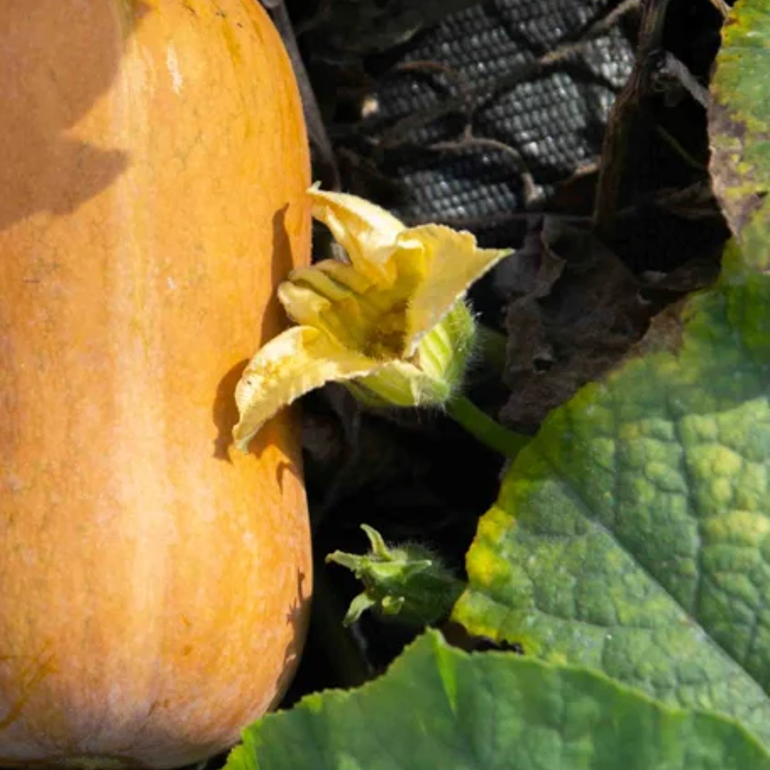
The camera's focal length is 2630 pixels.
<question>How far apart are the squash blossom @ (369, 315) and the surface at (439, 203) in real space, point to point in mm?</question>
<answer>roughly 128 millimetres</answer>
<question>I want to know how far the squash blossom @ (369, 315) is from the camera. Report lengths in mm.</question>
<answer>roughly 641 millimetres</answer>
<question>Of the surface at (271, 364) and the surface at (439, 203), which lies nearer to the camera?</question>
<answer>the surface at (271, 364)</answer>
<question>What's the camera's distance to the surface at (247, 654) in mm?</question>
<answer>roughly 643 millimetres</answer>
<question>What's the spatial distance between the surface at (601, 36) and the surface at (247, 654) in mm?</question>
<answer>roughly 231 millimetres</answer>
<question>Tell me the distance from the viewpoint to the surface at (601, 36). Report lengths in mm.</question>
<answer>roughly 763 millimetres</answer>
